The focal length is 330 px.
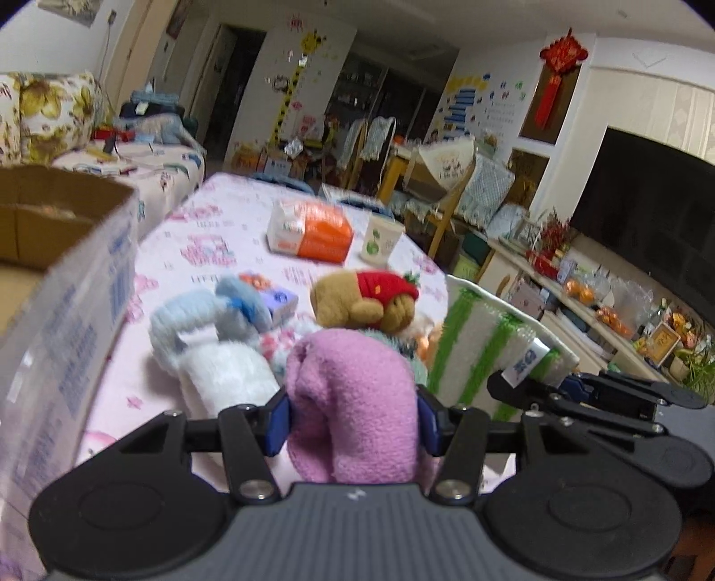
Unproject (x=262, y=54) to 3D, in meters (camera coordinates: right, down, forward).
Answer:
(-1.034, -2.861, 2.771)

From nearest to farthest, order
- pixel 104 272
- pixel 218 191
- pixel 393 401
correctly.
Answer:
pixel 393 401, pixel 104 272, pixel 218 191

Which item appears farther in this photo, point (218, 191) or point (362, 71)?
point (362, 71)

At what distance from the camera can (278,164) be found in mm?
3318

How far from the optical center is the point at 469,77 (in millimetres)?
2259

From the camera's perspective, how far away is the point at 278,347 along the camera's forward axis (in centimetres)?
20.6

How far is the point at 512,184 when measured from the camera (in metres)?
1.80

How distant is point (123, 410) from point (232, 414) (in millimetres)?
127

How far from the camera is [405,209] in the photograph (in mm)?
1988

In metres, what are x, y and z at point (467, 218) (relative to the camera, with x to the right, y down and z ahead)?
(0.611, -0.517, 1.702)

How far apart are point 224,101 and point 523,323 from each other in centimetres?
452.9

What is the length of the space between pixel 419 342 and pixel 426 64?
437.7cm

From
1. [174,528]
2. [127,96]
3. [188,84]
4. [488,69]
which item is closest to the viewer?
[174,528]

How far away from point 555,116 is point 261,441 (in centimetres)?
215.6

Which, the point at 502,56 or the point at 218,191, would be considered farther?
the point at 502,56

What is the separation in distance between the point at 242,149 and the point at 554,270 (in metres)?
3.36

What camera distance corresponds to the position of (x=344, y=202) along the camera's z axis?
0.95 metres

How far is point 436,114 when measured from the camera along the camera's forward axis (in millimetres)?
2724

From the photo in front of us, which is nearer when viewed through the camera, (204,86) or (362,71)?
(204,86)

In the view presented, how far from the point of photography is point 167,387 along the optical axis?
190mm

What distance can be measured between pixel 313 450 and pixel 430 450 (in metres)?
0.04

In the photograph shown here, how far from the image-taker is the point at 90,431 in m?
0.14

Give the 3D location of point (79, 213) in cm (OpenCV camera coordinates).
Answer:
(-20.2, -7.3, 17.3)
